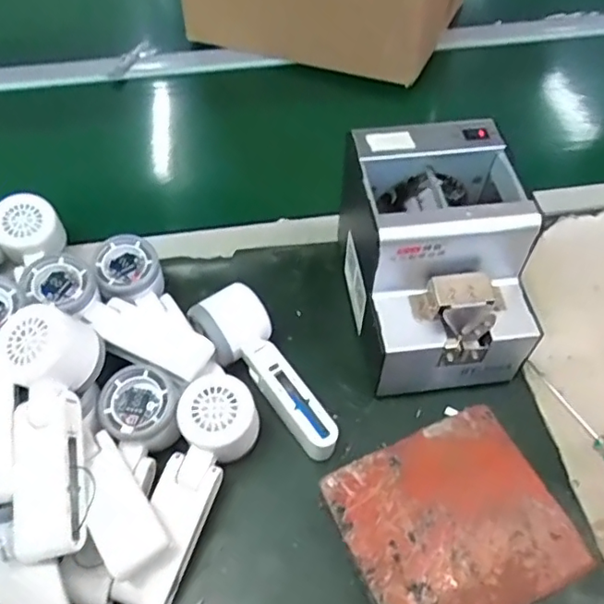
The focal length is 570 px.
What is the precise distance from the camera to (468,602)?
366 millimetres

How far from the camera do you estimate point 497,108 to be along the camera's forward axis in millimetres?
1083

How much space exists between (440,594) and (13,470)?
0.292 metres

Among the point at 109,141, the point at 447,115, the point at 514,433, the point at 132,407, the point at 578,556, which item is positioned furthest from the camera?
the point at 447,115

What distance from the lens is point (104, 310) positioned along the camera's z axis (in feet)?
1.588

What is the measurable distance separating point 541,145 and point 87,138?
0.950 meters

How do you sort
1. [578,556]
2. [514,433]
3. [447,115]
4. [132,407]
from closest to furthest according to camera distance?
[578,556], [132,407], [514,433], [447,115]

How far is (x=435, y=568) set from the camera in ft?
1.237

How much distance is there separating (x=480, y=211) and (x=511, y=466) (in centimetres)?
18.9

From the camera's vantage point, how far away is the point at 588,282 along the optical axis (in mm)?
561

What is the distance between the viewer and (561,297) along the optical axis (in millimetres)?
549

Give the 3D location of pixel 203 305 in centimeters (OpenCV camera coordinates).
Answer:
(-8.4, 0.3, 48.6)

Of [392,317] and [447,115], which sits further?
[447,115]

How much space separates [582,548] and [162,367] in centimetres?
32.8

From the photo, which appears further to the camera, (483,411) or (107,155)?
(107,155)

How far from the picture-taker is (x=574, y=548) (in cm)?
38.3

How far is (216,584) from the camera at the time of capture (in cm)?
40.4

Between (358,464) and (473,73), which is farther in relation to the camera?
(473,73)

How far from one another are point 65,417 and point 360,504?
0.213m

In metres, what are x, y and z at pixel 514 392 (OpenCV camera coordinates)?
(0.185, 0.078, 0.497)

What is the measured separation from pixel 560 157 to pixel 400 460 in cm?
112.6

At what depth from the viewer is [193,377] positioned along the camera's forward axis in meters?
0.455

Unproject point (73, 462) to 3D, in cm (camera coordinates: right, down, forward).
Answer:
(-15.3, 10.7, 38.2)
